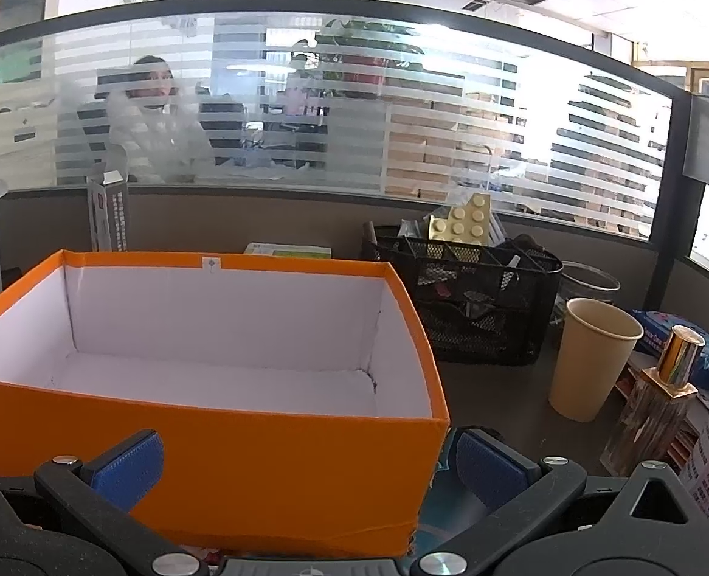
Estimate the real-world distance between the point at [267, 45] and the point at [81, 111]. Measure in m. Format: JSON -> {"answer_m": 0.231}
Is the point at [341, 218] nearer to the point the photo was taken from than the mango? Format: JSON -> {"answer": null}
Say the depth of the point at [149, 101]. Measure in m. Format: JSON -> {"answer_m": 0.442}
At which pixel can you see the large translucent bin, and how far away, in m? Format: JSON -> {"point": null, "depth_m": null}
If I drew a straight line from the gold-capped bottle at [659, 402] to the point at [176, 222], how long would it be? Measure in m. Format: JSON -> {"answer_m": 0.504}
Where in the image can you see an orange box? Format: JSON -> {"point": [264, 469]}
Identify whichever of the tan paper cup and the point at [247, 70] lies farther from the camera. Format: JSON -> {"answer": "point at [247, 70]"}
